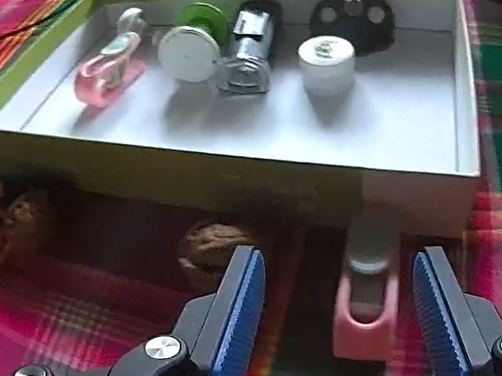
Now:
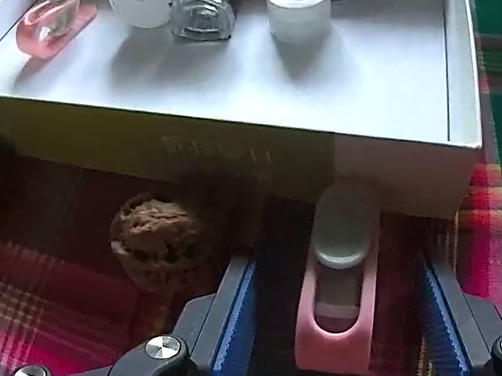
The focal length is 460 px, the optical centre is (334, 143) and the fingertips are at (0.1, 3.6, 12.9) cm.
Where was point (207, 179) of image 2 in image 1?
[256, 208]
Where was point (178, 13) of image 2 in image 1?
[222, 70]
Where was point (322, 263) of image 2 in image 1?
[354, 270]
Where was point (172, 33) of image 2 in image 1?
[216, 86]
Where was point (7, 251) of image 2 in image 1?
[77, 271]
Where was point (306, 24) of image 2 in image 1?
[334, 79]
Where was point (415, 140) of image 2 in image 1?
[429, 172]
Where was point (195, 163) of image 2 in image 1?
[246, 195]
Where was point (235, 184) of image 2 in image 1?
[279, 212]
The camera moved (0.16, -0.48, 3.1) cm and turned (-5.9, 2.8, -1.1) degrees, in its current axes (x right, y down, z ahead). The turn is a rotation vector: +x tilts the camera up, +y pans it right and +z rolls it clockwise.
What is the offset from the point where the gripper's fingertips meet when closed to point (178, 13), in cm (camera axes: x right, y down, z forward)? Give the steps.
Same point in image 1: (222, 70)
Lens distortion: too large to triangulate
Estimated depth: about 18.2 cm
Right of the camera: about -6.6 cm
Down from the camera: about -5.5 cm
Offset = (right, down, depth) - fingertips = (-6.6, -5.5, 18.2) - (0.1, 3.6, 12.9) = (-6.7, -9.1, 5.3) cm
Between the fingers? no
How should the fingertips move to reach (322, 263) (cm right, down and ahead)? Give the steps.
Same point in image 1: (354, 270)
Lens distortion: small
With the camera's turn undone = (354, 270) rotated by (5.9, -2.8, 1.1) degrees = (329, 220)
Disparity in y = 220 - 263 = -43 px
Pixels from centre = 220 - 143 = 77 px
Depth = (focal length * move down - pixels from centre * move ahead) / disparity = (460 * (-0.48) - 77 * 3.1) / (-43) = (-220.8 - 238.7) / (-43) = -459.5 / (-43) = 10.7 cm
Right of the camera = (x - centre x) * depth / focal length = (322 - 334) * 10.7 / 460 = -0.3 cm
Down from the camera = (y - centre y) * depth / focal length = (263 - 143) * 10.7 / 460 = 2.8 cm
Offset = (right, down, depth) - fingertips = (-0.3, 2.8, 10.7) - (0.1, 3.6, 12.9) = (-0.4, -0.8, -2.2) cm
Between the fingers? maybe
